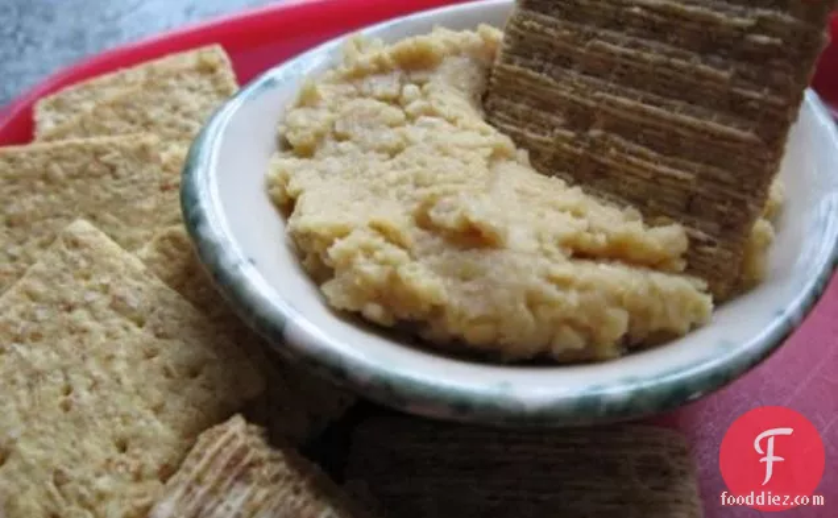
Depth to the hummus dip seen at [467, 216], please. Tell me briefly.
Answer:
The distance from the camera to the hummus dip seen at [467, 216] is 22.0 centimeters.
